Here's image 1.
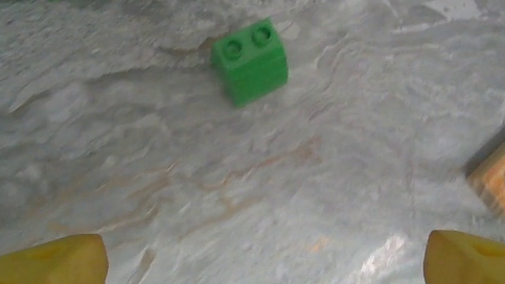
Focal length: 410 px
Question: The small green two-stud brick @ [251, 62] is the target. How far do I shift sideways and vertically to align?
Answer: Left by 0.2 in, up by 0.1 in.

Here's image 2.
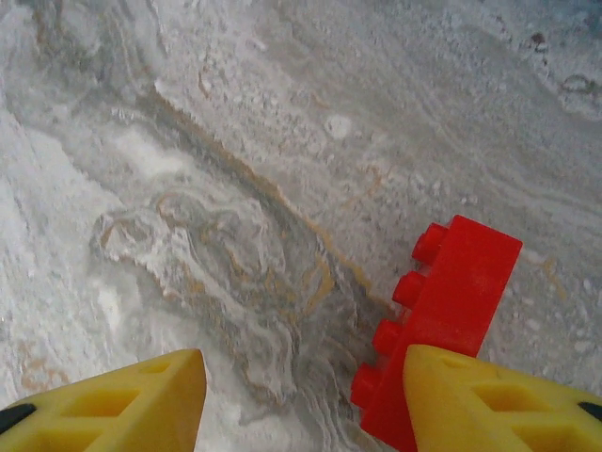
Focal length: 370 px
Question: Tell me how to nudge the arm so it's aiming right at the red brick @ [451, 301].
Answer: Right by 1.6 in, up by 0.4 in.

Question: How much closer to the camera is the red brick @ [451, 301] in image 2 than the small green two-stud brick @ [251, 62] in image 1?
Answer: 3.9 in.

